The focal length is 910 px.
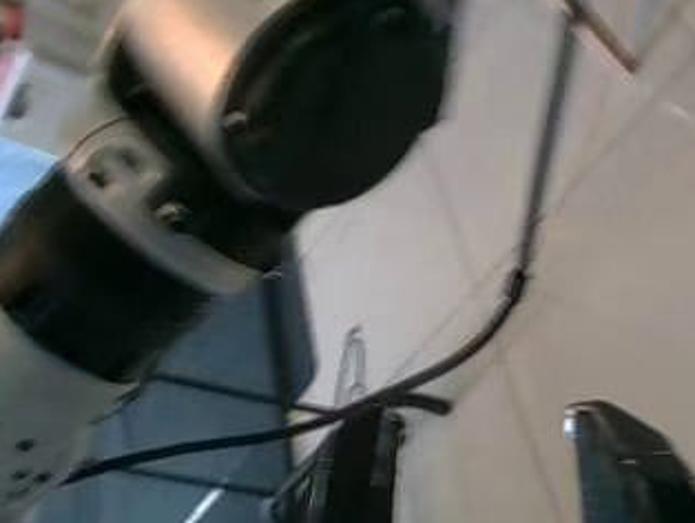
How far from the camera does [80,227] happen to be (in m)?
0.235

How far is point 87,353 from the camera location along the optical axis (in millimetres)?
244

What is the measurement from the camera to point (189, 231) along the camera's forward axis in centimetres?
23.6

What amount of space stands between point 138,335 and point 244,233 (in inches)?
1.61

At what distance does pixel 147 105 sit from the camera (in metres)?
0.232

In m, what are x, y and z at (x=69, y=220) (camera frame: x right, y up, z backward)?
(-0.070, 0.010, -0.235)

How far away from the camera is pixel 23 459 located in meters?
0.255

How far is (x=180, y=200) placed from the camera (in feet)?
0.763

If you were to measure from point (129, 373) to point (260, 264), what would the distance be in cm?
4.8

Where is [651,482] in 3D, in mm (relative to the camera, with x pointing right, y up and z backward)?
(29, -21, -83)

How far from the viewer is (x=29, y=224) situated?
241mm

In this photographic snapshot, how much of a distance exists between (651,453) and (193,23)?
0.166m

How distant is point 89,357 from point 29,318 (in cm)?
1.8

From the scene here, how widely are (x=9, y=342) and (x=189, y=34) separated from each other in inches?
3.64

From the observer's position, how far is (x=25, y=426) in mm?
250

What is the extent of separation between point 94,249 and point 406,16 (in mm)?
98

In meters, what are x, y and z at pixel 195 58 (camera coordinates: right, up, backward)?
(-0.036, 0.048, -0.219)

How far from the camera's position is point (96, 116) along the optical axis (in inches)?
9.26
